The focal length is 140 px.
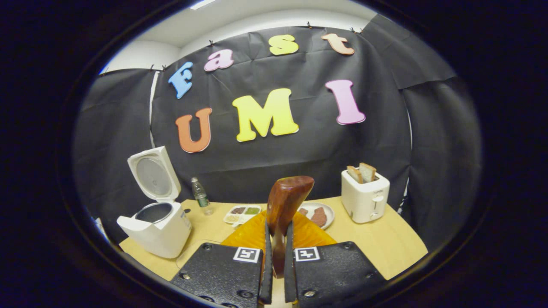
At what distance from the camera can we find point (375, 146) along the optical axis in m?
0.62

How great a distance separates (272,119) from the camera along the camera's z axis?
0.73 metres

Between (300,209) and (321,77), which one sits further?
(321,77)

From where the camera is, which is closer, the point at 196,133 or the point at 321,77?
the point at 321,77

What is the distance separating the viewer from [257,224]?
10.9 centimetres

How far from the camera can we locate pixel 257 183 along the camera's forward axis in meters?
0.78

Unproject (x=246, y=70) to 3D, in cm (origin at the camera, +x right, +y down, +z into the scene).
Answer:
(-19.3, -63.5, 69.9)

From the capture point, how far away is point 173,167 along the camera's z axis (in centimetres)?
75.9

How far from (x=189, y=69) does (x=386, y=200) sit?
143.3 cm

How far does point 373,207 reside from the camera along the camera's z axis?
32.0 centimetres

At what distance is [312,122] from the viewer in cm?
68.1

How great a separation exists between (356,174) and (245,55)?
3.399 ft

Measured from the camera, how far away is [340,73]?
1.982 feet

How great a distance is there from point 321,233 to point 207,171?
2.815ft

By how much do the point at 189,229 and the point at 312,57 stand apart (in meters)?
1.22

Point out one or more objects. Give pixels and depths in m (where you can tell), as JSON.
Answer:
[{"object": "wooden table", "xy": [385, 243]}, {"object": "water bottle", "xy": [199, 194]}, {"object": "open cooker", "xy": [157, 234]}, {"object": "white toaster", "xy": [366, 194], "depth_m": 0.322}, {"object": "brown wooden spoon", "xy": [286, 199], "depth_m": 0.090}]

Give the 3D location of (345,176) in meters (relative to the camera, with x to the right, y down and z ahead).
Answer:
(0.261, 0.085, 0.467)

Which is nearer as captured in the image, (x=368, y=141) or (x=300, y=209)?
(x=300, y=209)
